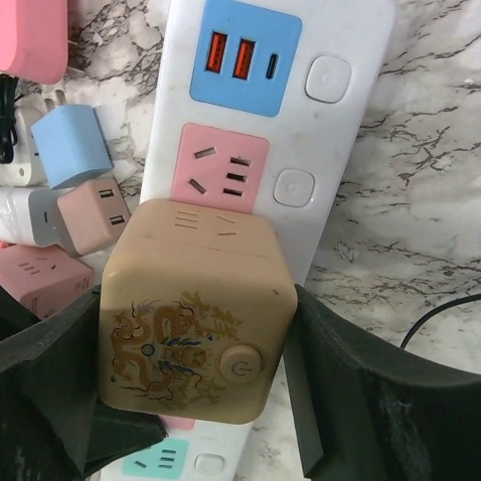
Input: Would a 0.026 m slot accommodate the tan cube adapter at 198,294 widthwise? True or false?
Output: False.
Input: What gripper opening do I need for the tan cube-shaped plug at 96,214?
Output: 0.048 m.
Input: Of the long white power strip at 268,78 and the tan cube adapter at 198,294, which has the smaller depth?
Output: The tan cube adapter.
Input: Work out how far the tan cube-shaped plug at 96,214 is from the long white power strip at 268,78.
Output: 0.141 m.
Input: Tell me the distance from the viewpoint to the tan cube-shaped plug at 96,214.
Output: 0.239 m.
